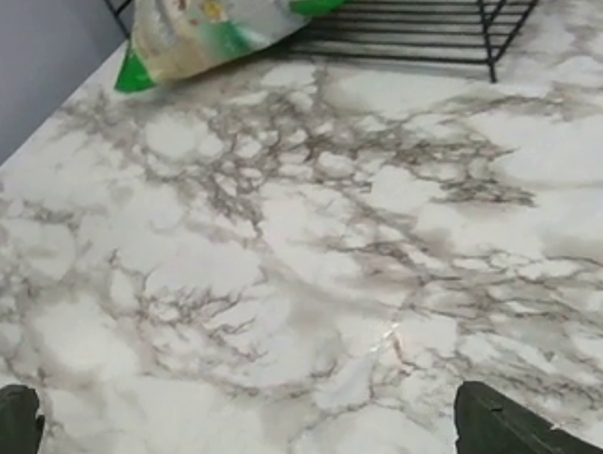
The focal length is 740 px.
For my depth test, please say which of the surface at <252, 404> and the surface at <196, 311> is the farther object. The surface at <196, 311>.
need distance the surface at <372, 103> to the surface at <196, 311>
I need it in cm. 23.2 centimetres.
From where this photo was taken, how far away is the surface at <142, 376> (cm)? 51.9 centimetres.
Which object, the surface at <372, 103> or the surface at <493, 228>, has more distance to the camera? The surface at <372, 103>.
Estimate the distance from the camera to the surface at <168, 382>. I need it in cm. 50.6 centimetres.
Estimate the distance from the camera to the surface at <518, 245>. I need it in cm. 48.3 centimetres.
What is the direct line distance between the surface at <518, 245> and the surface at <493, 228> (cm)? 2.3 centimetres.
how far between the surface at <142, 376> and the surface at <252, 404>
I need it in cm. 9.7 centimetres.
